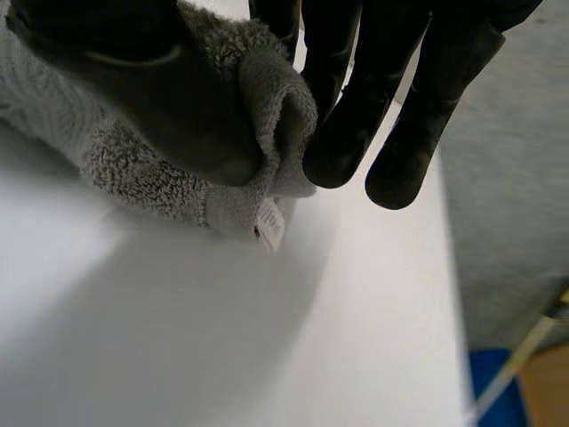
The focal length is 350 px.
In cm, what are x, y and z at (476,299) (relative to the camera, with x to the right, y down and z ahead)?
(45.9, 20.8, 81.7)

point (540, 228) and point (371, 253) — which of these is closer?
point (371, 253)

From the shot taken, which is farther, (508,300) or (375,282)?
(508,300)

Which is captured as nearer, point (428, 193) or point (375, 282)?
point (375, 282)

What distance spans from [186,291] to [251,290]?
3.7 centimetres

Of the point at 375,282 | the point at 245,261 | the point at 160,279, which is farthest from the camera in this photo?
the point at 375,282

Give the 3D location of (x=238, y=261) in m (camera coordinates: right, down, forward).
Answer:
(-0.024, 0.029, 0.197)

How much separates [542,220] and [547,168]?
110mm

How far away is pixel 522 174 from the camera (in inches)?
24.52

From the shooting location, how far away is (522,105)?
56.3cm

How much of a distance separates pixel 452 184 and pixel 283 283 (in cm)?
57.5

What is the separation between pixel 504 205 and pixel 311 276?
23.72 inches

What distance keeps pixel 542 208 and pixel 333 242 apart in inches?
23.70

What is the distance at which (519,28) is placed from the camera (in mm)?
512

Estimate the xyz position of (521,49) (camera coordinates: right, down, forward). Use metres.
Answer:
(0.363, -0.244, 0.524)

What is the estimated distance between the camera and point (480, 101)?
57.9 centimetres

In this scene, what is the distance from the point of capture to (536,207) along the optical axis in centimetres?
64.8

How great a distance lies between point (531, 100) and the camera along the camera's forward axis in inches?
21.91

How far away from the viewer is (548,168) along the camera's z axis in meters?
0.60

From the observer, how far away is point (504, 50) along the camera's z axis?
53.2cm

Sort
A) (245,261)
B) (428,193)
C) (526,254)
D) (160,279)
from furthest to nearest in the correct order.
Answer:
(526,254) → (428,193) → (245,261) → (160,279)

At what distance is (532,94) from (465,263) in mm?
370

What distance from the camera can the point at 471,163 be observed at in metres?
0.64
